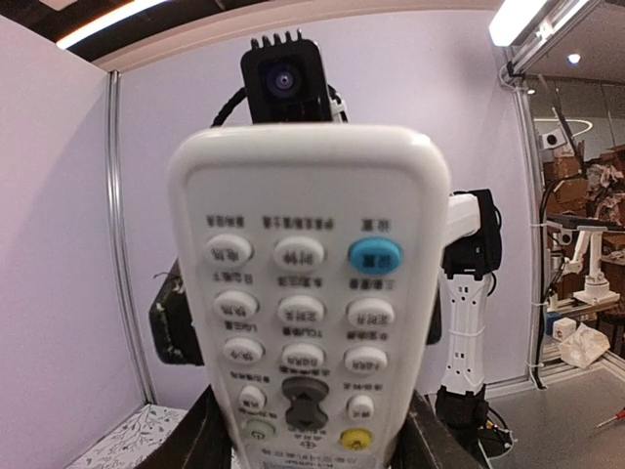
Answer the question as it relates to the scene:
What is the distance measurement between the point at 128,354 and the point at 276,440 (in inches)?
35.29

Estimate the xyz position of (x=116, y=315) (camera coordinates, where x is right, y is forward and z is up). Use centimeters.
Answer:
(-50.6, 75.6, -22.4)

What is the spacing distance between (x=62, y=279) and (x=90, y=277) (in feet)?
0.298

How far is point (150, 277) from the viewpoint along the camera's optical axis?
78.9 centimetres

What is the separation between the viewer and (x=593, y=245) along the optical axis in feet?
3.139

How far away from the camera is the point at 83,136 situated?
0.682 meters

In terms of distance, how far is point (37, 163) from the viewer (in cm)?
53.7

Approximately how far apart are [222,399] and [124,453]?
0.726m

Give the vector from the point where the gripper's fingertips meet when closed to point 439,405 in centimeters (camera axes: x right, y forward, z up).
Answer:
(21.4, 37.5, -23.6)

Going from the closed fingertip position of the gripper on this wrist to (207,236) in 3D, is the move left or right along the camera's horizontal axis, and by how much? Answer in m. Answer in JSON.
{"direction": "left", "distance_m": 0.018}

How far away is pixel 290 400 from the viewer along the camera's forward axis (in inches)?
2.57

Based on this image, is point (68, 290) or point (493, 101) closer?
point (68, 290)

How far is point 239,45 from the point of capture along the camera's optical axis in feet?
2.383

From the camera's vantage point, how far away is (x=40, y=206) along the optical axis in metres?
0.544

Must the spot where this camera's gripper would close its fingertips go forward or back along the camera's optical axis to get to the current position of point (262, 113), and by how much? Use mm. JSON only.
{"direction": "forward", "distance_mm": 47}

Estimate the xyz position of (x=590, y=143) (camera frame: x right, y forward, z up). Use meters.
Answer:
(3.167, 2.748, 0.978)

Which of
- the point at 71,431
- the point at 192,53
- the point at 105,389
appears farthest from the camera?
the point at 192,53

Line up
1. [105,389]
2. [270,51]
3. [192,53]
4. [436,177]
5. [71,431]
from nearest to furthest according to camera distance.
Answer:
[436,177], [270,51], [71,431], [105,389], [192,53]

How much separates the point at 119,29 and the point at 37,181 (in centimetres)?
255.9

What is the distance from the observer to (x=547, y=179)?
614mm

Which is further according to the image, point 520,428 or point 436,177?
point 520,428

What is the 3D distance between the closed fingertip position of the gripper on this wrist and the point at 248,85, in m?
0.125

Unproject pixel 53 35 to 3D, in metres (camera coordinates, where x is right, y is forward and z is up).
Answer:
(-2.178, 1.910, 1.649)

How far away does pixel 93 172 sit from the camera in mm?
719

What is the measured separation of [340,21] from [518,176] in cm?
54.9

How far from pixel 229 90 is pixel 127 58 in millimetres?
2335

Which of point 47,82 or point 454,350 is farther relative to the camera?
point 47,82
